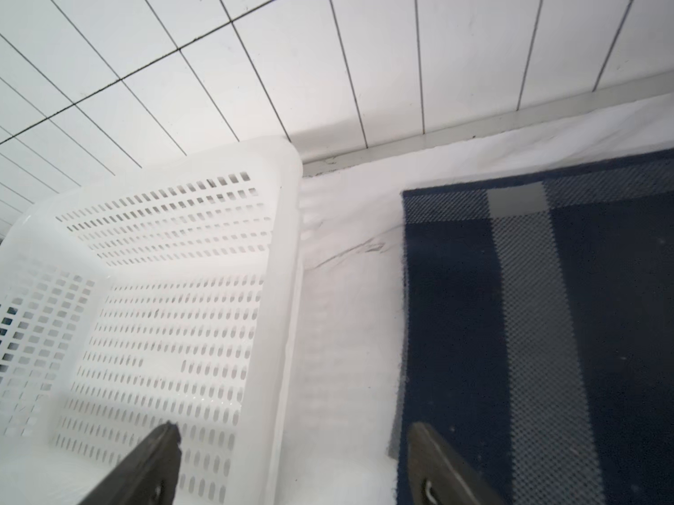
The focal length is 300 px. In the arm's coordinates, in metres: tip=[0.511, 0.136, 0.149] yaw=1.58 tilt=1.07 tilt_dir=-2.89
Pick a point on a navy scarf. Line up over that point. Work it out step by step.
Navy scarf: pixel (620, 325)
Spot straight below the gripper: (376, 457)
Gap right in the image ≈ 0.137 m
Gap up in the image ≈ 0.054 m
Image right, in the arm's axes = (cos(yaw), sin(yaw)) = (cos(1.58), sin(1.58)) = (-0.009, 1.000)
Image up, in the arm's axes = (-sin(yaw), cos(yaw)) = (-1.000, -0.009)
Move = gap right × image right + gap up × image up = 0.137 × (-0.009, 1.000) + 0.054 × (-1.000, -0.009) = (-0.055, 0.137) m
Target = tip + move = (0.511, 0.136) + (-0.055, 0.137) = (0.456, 0.273) m
Distance to move = √((-0.055)² + 0.137²) = 0.148 m
Lined up already (within 0.02 m)? 0.148 ≥ 0.02, so no
